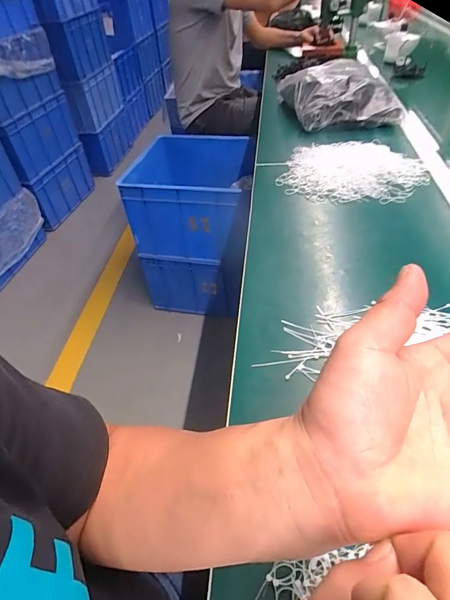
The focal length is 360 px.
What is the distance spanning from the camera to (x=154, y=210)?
1220mm

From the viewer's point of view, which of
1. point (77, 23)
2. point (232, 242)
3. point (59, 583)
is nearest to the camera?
point (59, 583)

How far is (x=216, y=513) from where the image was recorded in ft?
0.653

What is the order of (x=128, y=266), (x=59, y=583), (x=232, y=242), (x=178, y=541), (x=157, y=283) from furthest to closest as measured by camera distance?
1. (x=128, y=266)
2. (x=157, y=283)
3. (x=232, y=242)
4. (x=178, y=541)
5. (x=59, y=583)

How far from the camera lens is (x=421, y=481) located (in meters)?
0.163

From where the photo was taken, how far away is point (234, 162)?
1.525 m

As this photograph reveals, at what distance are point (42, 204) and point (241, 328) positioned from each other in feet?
6.130

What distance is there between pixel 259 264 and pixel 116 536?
408 mm

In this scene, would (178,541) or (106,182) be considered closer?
(178,541)

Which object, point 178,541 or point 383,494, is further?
point 178,541

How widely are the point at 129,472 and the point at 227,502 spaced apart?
9.5 centimetres

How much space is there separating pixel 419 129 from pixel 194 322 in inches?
39.86

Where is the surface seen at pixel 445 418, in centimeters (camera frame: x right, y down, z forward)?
(11.4, 6.1, 18.8)

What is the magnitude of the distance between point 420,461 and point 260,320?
32.4 centimetres

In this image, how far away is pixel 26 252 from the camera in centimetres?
180.8

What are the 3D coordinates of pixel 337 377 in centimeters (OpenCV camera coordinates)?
(5.4, 3.7, 17.5)

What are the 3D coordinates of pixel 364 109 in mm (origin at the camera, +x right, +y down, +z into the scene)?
(347, -473, 905)

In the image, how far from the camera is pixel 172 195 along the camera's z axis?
115.6 centimetres

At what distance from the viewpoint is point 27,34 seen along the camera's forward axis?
170.5 centimetres

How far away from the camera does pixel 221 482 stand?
7.94 inches

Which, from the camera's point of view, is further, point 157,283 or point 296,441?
point 157,283

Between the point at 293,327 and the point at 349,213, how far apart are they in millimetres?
304

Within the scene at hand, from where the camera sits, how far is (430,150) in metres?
0.947
